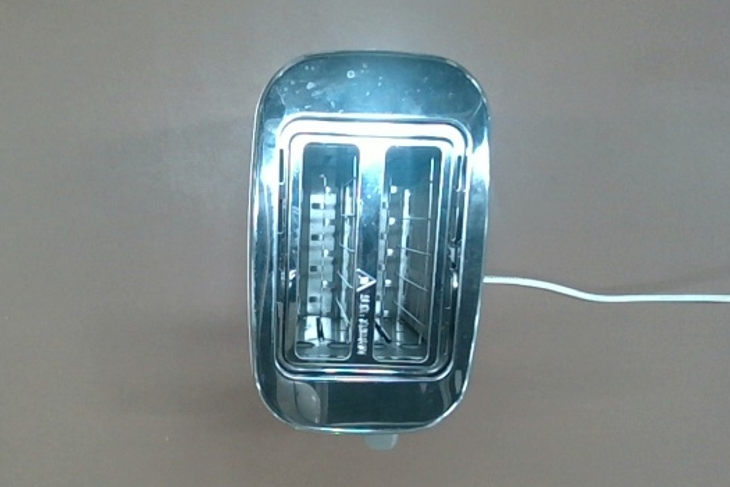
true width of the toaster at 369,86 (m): 0.153
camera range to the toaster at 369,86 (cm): 33.0
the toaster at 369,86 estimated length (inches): 9.7
